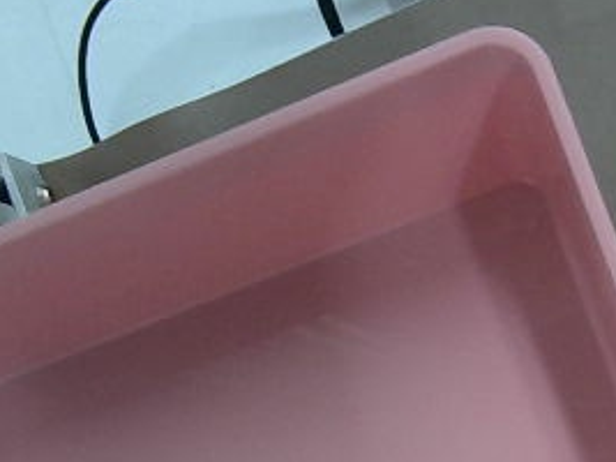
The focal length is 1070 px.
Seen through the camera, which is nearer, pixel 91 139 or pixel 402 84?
pixel 402 84

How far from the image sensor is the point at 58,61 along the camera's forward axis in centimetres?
52.1

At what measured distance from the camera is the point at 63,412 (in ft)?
1.21

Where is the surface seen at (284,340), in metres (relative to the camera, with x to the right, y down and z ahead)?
(-0.008, 0.036, 0.349)

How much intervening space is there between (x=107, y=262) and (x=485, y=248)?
0.11 m

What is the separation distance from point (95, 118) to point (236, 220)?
0.23m

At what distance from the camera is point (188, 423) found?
35.4 centimetres

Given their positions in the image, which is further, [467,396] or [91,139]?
[91,139]

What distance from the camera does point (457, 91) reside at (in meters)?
0.26

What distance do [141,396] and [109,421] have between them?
0.01m

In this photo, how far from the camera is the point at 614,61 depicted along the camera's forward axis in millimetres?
334

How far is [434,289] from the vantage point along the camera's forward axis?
1.107 feet

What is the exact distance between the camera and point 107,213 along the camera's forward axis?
268mm

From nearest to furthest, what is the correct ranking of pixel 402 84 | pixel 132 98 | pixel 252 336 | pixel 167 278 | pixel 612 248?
pixel 612 248
pixel 402 84
pixel 167 278
pixel 252 336
pixel 132 98

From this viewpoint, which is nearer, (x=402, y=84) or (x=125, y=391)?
(x=402, y=84)

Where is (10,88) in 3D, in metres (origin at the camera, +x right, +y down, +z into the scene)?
(-0.134, -0.063, 0.526)

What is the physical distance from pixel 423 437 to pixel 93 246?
0.384 ft

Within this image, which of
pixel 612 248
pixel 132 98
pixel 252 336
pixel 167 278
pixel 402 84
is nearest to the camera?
pixel 612 248

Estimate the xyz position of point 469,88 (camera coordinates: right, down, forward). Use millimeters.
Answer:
(39, -34, 260)

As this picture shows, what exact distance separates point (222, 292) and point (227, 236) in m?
0.05

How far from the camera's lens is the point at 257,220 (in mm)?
302

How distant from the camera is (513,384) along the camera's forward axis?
0.32 m

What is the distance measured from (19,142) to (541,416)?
0.981 ft
